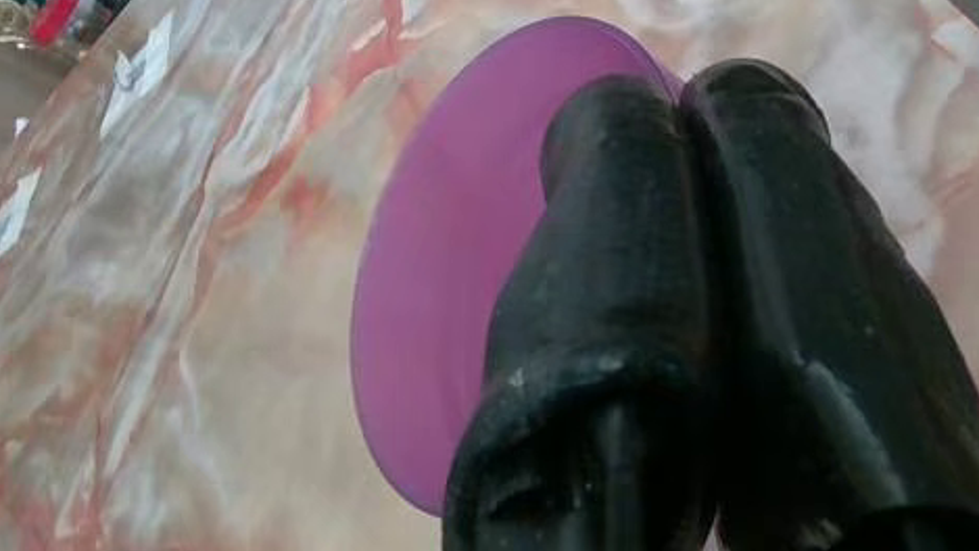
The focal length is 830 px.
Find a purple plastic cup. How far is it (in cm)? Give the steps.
Location: (550, 57)
Opposite edges: (363, 433), (597, 21)
Size in pixels = sqrt((597 - 363)^2 + (433 - 21)^2) = 474 px
Actual size: about 8.5 cm
Depth = focal length * actual size / size in pixels = 830 * 8.5 / 474 = 14.9 cm
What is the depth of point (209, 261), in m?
0.415
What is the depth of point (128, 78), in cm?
71.8
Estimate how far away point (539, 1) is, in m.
0.327
